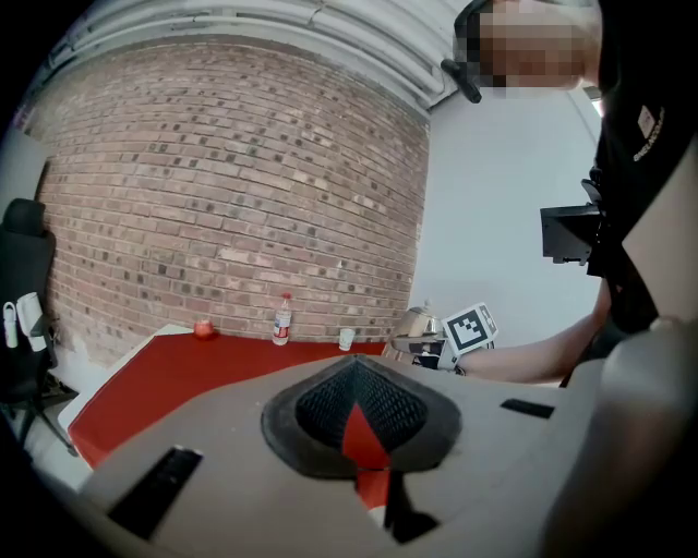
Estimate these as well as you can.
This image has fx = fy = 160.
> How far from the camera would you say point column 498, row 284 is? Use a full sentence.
The camera is separated from point column 498, row 284 by 58.7 cm.
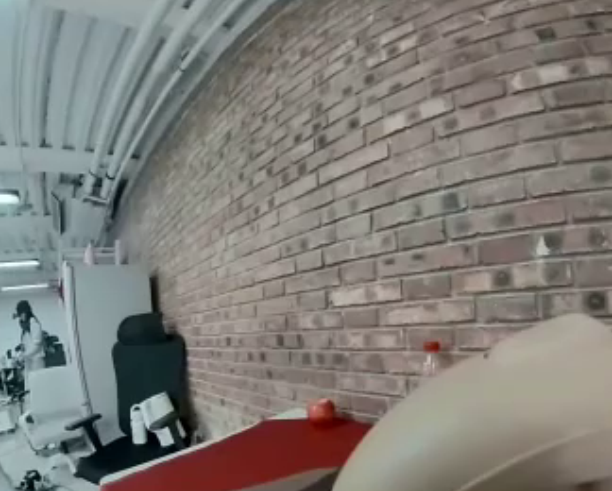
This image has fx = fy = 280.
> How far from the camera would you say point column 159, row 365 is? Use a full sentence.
The camera is separated from point column 159, row 365 by 149.6 cm.
